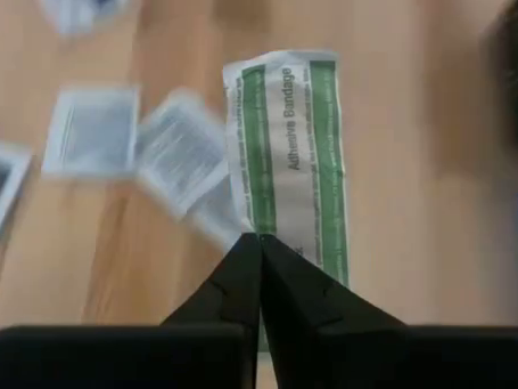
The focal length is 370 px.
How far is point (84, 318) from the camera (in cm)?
18.0
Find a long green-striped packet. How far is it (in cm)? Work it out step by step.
Location: (285, 121)
Edge pixels: (231, 173), (342, 166)
Size in pixels = sqrt((342 - 231)**2 + (173 - 166)**2) = 111 px
Physical size ~ 3.6 cm
Depth = focal length * physical size / size in pixels = 370 * 3.6 / 111 = 12.0 cm
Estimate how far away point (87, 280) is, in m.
0.185
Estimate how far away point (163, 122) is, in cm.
20.9
